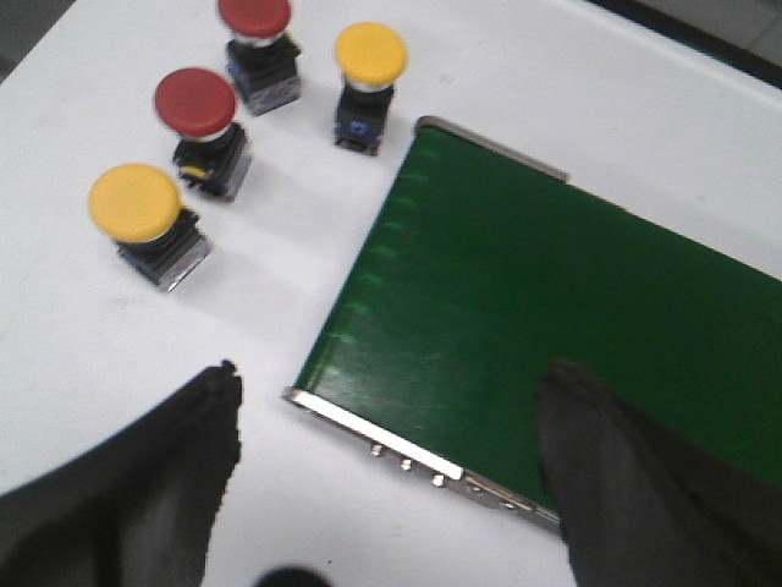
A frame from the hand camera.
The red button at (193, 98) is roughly 37 millimeters across.
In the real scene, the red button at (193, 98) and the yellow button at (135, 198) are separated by 57 millimeters, point to point.
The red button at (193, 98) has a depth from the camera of 286 millimeters.
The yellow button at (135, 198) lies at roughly 264 millimeters from the camera.
